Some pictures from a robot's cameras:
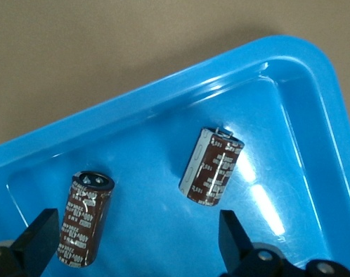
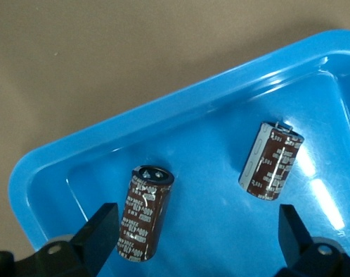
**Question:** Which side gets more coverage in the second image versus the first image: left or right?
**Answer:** Left

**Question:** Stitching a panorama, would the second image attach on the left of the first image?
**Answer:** Yes

